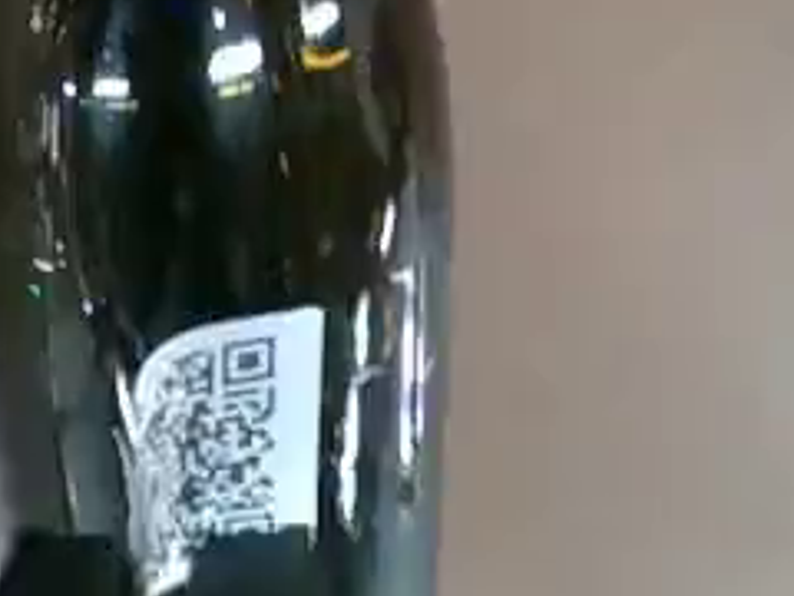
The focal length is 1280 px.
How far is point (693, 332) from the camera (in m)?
0.350
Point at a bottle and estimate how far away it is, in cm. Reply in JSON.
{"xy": [193, 94], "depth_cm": 17.7}
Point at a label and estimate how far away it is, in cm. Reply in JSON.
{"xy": [226, 438], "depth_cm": 19.0}
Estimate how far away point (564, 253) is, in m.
0.316
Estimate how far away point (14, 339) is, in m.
0.198
